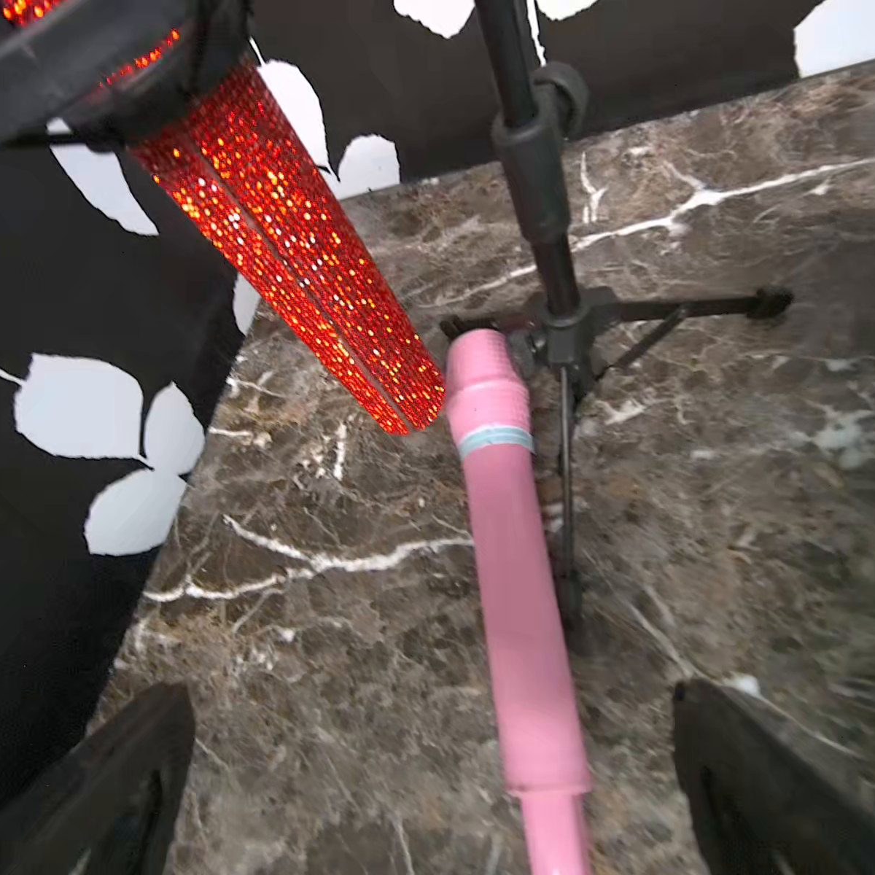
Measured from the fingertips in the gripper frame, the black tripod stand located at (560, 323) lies 5.4 cm to the right, 3.1 cm up and 13.7 cm forward.
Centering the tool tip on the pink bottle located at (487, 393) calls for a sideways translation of 2.9 cm to the right.
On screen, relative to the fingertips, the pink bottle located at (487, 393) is higher.
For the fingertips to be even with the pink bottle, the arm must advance 16.3 cm.
